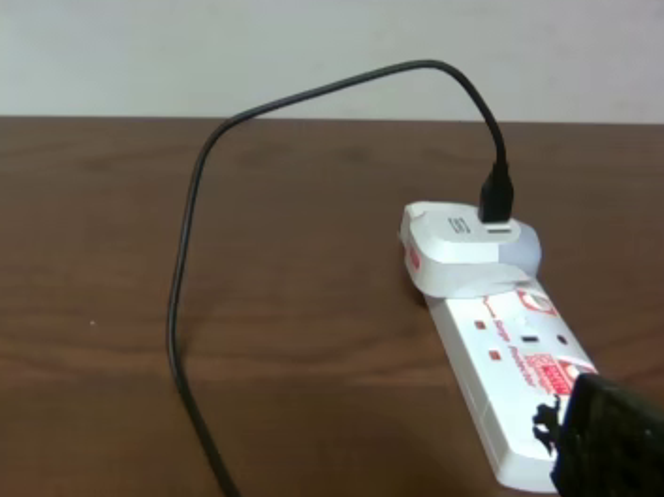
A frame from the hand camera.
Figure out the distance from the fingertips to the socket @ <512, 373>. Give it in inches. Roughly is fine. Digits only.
9
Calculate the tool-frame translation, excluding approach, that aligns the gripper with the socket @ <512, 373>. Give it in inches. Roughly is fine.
5 right and 5 down
